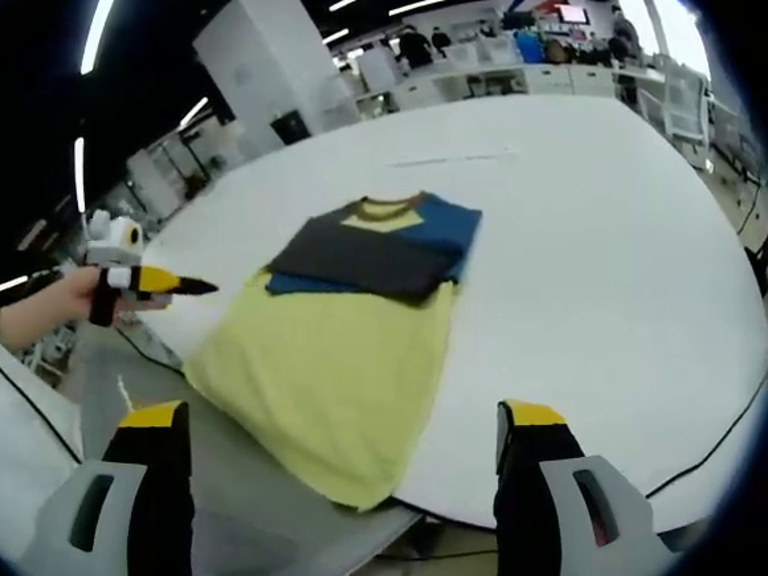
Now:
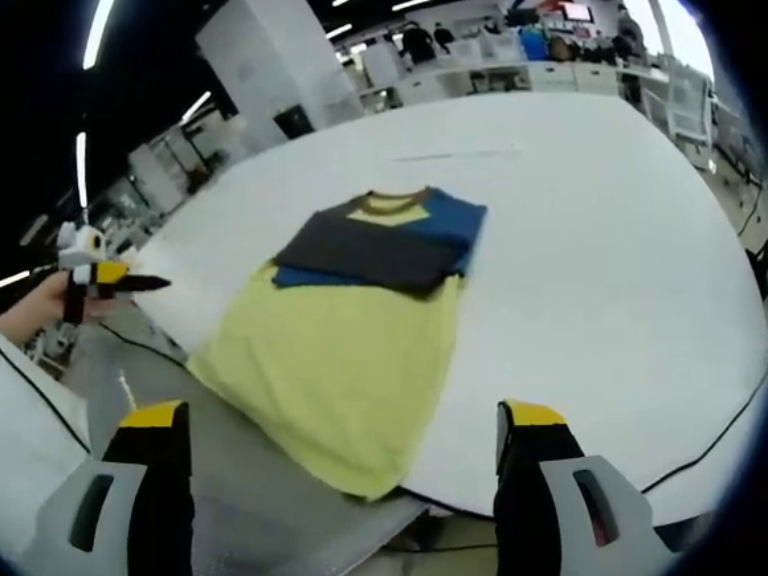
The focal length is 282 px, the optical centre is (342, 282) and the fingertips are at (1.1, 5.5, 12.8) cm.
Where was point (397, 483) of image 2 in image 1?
[389, 493]
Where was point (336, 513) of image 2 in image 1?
[328, 523]
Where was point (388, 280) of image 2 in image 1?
[382, 287]
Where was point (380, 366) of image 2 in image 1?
[373, 373]
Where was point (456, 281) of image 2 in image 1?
[450, 287]
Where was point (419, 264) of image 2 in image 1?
[412, 270]
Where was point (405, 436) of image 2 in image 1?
[399, 443]
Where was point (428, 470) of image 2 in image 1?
[421, 478]
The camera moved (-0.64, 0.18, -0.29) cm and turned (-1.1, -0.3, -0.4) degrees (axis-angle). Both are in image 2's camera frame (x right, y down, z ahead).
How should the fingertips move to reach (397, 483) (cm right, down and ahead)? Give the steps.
Match in image 1: (389, 493)
Lens distortion: too large to triangulate
Depth by eye ≈ 17.5 cm
Right of the camera ≈ 4.3 cm
Down from the camera ≈ 15.6 cm
Offset = (right, down, depth) - fingertips = (4.3, 15.6, 17.5) - (1.1, 5.5, 12.8) = (3.2, 10.1, 4.7) cm
Between the fingers? no
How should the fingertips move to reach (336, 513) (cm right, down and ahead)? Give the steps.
Match in image 1: (328, 523)
Lens distortion: too large to triangulate
Depth by eye ≈ 17.2 cm
Right of the camera ≈ -0.4 cm
Down from the camera ≈ 18.7 cm
Offset = (right, down, depth) - fingertips = (-0.4, 18.7, 17.2) - (1.1, 5.5, 12.8) = (-1.5, 13.2, 4.4) cm
Between the fingers? no
